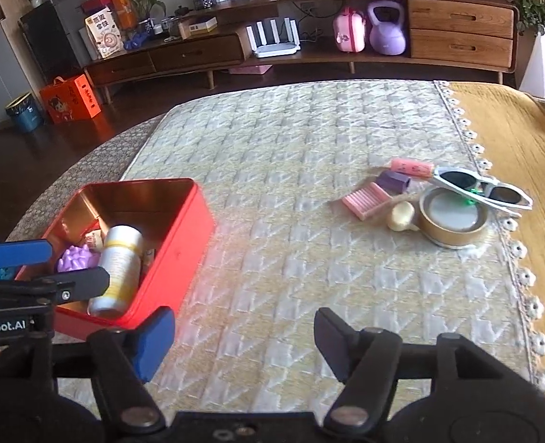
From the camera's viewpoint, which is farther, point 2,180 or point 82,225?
point 2,180

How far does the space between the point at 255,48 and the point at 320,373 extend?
1.805 metres

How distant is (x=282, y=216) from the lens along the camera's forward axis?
39.5 centimetres

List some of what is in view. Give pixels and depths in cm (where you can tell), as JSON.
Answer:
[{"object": "yellow band", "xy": [117, 268]}, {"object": "purple spiky toy", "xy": [78, 259]}, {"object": "pink comb", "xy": [366, 198], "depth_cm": 38.4}, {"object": "red tin box", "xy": [181, 248], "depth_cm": 33.2}, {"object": "pink tube", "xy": [410, 166], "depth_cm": 39.4}, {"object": "tape roll", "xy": [453, 216], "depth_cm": 32.0}]

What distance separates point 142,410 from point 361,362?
49mm

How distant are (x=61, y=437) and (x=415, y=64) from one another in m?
1.821

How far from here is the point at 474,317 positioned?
0.858ft

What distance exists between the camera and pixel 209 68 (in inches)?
70.56

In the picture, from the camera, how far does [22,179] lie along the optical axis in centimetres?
177.1

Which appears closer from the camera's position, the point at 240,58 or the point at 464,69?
the point at 464,69

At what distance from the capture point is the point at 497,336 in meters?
0.243

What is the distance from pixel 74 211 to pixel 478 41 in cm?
163.6

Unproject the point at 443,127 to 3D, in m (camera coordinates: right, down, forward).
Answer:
(0.248, -0.135, 0.459)

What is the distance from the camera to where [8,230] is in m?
1.423

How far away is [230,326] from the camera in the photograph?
1.001 feet

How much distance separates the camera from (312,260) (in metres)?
0.342

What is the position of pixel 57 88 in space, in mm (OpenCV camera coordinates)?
(-1441, -928, 1984)
